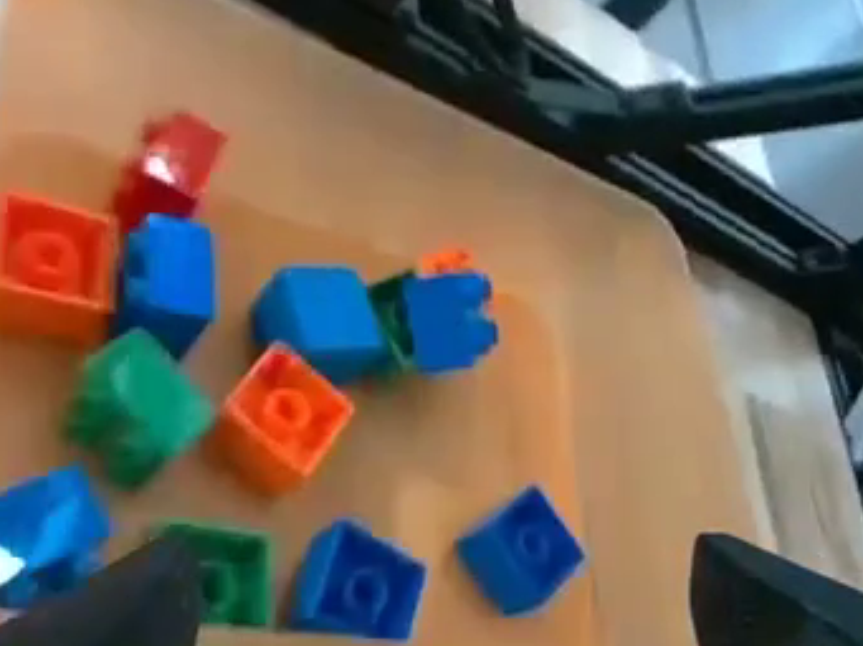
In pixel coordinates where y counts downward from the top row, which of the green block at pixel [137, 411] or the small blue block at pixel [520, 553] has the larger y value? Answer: The small blue block
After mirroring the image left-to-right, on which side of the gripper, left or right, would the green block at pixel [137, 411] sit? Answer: Right
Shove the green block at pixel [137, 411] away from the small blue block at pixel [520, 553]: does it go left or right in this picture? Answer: Left
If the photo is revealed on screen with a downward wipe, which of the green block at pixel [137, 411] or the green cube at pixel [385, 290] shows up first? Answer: The green cube
